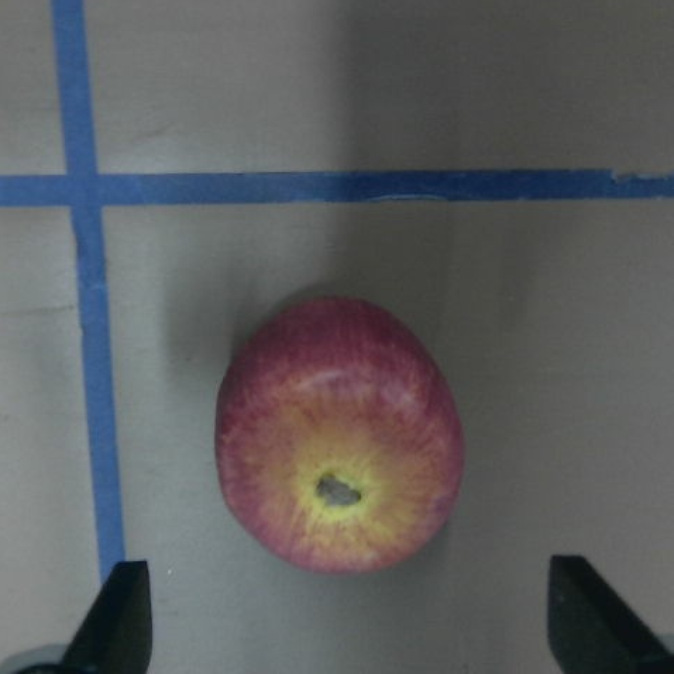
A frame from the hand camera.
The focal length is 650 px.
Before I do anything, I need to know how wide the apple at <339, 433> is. approximately 6.8 centimetres
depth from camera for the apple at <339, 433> approximately 17.0 centimetres
